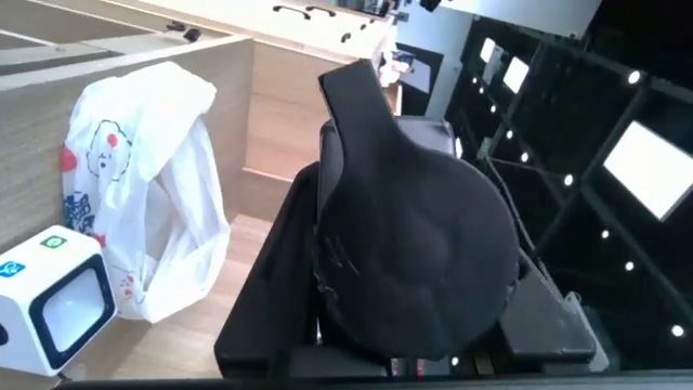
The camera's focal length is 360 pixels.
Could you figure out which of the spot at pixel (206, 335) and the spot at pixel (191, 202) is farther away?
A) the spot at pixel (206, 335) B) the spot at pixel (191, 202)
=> A) the spot at pixel (206, 335)
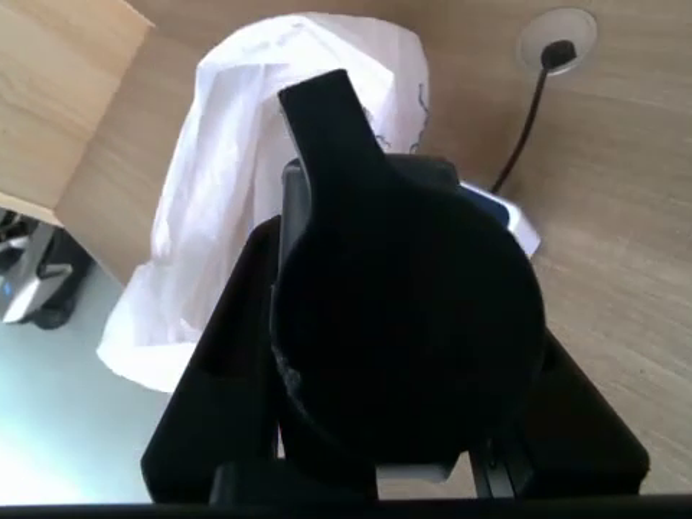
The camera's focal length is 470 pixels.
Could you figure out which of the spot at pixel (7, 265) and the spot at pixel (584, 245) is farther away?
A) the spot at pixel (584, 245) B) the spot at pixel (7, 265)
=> B) the spot at pixel (7, 265)
